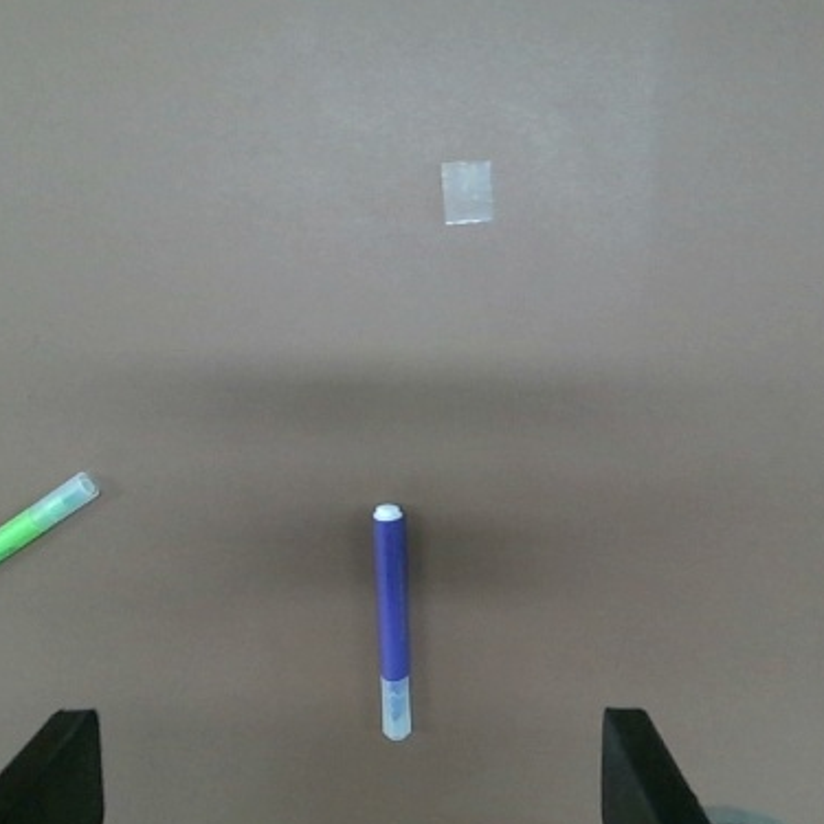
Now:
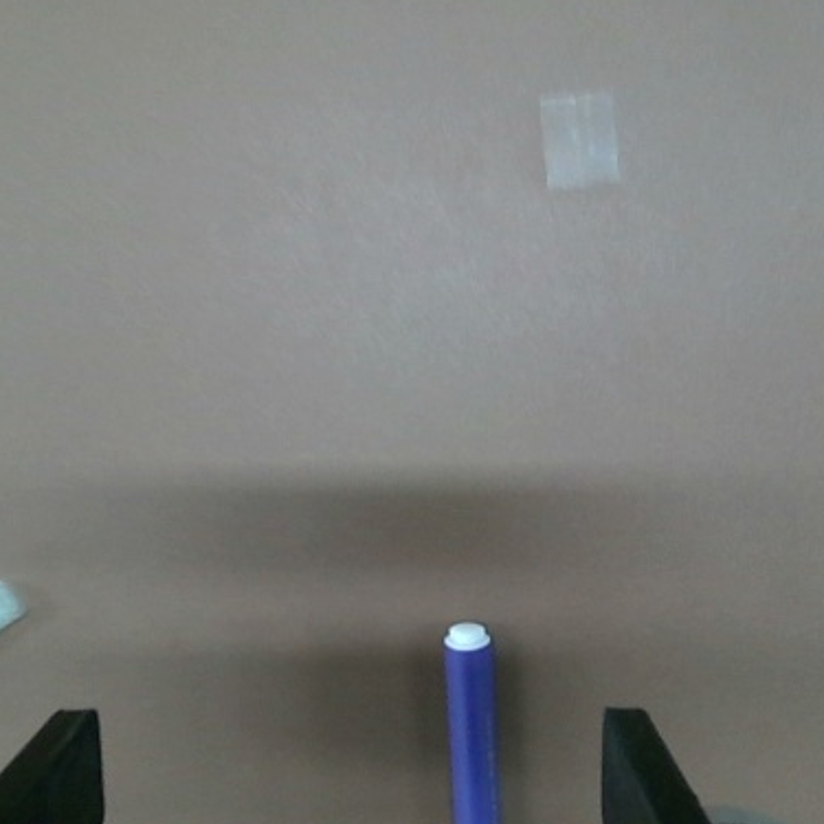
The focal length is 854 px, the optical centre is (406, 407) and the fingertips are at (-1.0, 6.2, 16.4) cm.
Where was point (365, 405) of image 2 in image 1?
[323, 360]
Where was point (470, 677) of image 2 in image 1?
[388, 539]
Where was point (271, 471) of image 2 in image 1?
[263, 401]
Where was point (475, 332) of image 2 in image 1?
[395, 316]
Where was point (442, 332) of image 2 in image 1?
[373, 315]
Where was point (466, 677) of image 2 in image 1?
[386, 540]
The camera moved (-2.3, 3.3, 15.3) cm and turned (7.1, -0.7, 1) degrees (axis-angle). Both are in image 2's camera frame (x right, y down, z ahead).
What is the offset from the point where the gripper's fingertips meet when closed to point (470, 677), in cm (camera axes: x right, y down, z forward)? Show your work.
In image 1: (388, 539)
Lens distortion: small
With the camera's turn undone = (388, 539) rotated by (-7.1, 0.7, -1) degrees = (401, 650)
Disparity in x = 401 - 470 = -69 px
Pixels from centre = 401 - 406 = -5 px
Depth = (focal length × move right - pixels from centre × move ahead) / disparity = (854 × (-2.3) - (-5) × 15.3) / (-69) = (-1964.2 - (-76.5)) / (-69) = -1887.7 / (-69) = 27.4 cm
Right of the camera = (x - centre x) × depth / focal length = (470 - 406) × 27.4 / 854 = 2.1 cm
Down from the camera = (y - centre y) × depth / focal length = (677 - 407) × 27.4 / 854 = 8.7 cm
From the fingertips = (right, down, depth) - fingertips = (2.1, 8.7, 27.4) - (-1.0, 6.2, 16.4) = (3.1, 2.5, 11.0) cm
Between the fingers? no
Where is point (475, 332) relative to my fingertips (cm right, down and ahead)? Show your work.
In image 1: (395, 316)
Lens distortion: small
With the camera's turn undone = (395, 316) rotated by (-7.1, 0.7, -1) degrees = (405, 422)
Disparity in y = 422 - 332 = 90 px
Pixels from centre = 422 - 407 = 15 px
Depth = (focal length × move down - pixels from centre × move ahead) / disparity = (854 × 3.3 - 15 × 15.3) / 90 = (2818.2 - 229.5) / 90 = 2588.7 / 90 = 28.8 cm
Right of the camera = (x - centre x) × depth / focal length = (475 - 406) × 28.8 / 854 = 2.3 cm
Down from the camera = (y - centre y) × depth / focal length = (332 - 407) × 28.8 / 854 = -2.5 cm
From the fingertips = (right, down, depth) - fingertips = (2.3, -2.5, 28.8) - (-1.0, 6.2, 16.4) = (3.3, -8.7, 12.4) cm
Between the fingers? no
